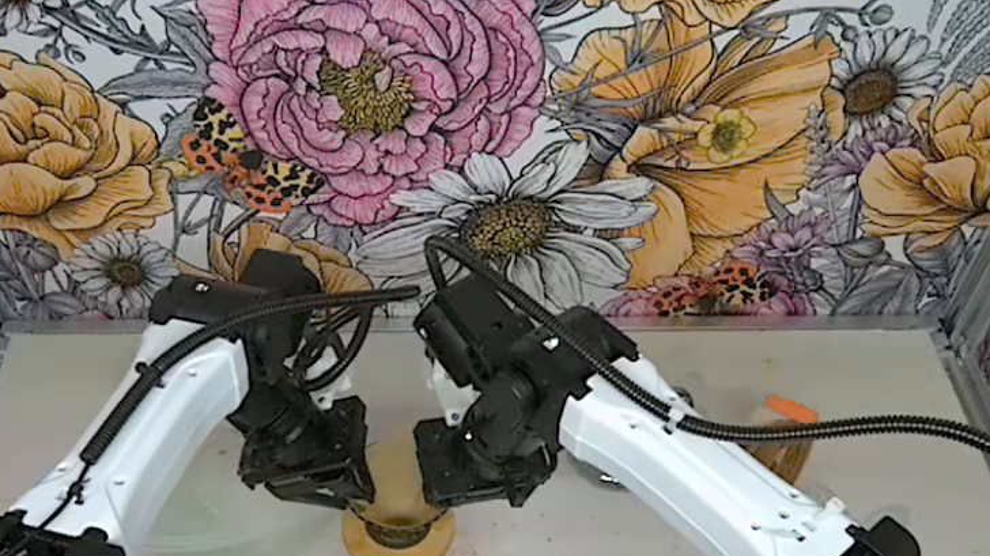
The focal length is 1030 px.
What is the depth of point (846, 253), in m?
1.222
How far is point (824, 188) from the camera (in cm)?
115.0
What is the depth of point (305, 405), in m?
0.794
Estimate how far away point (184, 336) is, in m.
0.654
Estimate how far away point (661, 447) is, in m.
0.611
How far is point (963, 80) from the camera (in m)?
1.050
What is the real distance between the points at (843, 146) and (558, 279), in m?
0.344
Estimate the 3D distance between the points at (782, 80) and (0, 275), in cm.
90.9
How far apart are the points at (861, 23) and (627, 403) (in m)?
0.609
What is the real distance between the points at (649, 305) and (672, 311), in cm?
3.3
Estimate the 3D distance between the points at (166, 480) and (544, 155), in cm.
65.7
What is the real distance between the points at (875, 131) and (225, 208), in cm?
70.9
